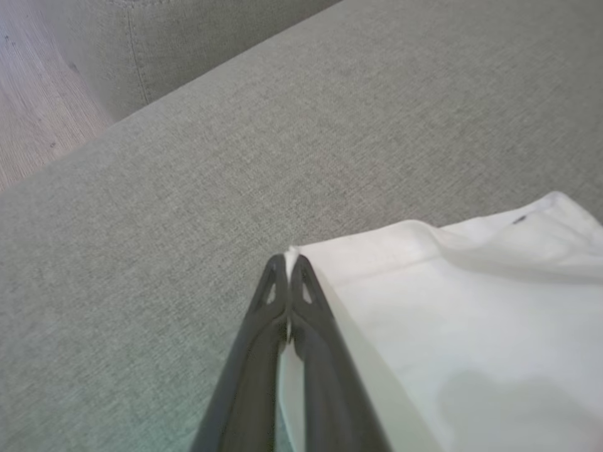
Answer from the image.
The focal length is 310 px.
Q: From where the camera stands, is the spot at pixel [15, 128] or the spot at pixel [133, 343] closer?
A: The spot at pixel [133, 343], by the look of it.
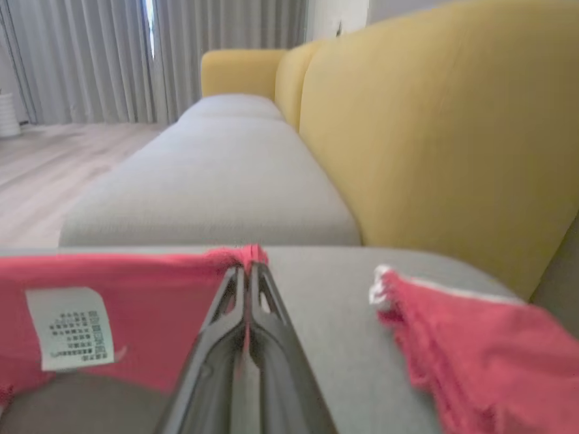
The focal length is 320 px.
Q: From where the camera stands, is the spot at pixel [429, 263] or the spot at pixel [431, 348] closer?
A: The spot at pixel [431, 348], by the look of it.
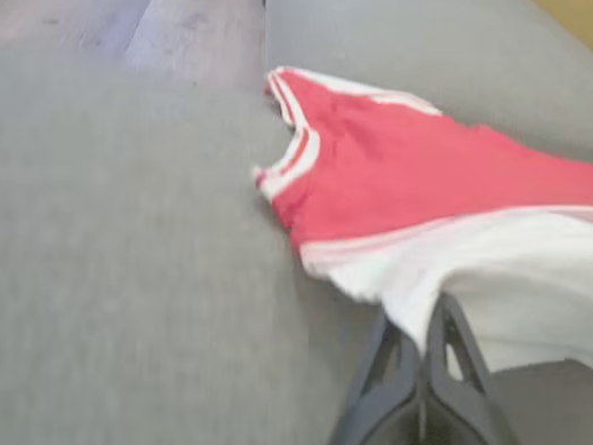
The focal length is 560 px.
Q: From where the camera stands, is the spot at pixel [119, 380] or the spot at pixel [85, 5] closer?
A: The spot at pixel [119, 380], by the look of it.
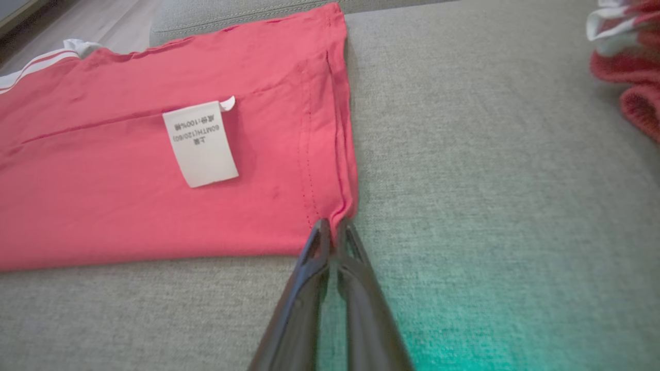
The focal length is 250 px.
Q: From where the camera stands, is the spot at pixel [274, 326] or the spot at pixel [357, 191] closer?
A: The spot at pixel [274, 326], by the look of it.
